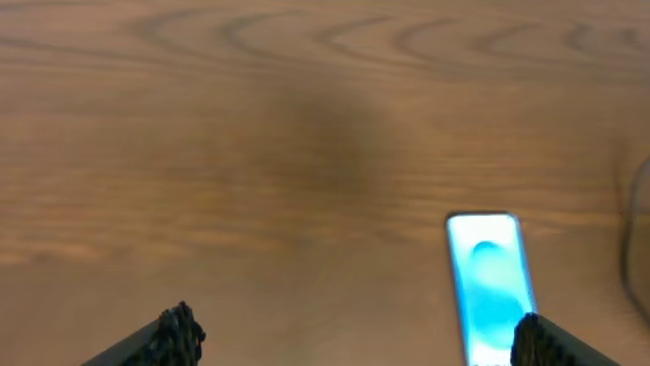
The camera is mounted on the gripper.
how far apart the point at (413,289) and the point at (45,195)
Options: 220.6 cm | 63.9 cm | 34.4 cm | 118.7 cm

34.4 cm

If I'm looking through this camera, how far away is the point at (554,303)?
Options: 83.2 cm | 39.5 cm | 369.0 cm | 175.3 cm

39.5 cm

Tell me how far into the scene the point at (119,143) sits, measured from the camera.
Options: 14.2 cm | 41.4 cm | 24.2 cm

41.4 cm

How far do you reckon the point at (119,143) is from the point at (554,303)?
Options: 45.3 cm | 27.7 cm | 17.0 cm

45.3 cm

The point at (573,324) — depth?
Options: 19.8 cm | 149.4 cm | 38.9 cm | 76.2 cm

38.9 cm

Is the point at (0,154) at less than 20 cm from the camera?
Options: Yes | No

No

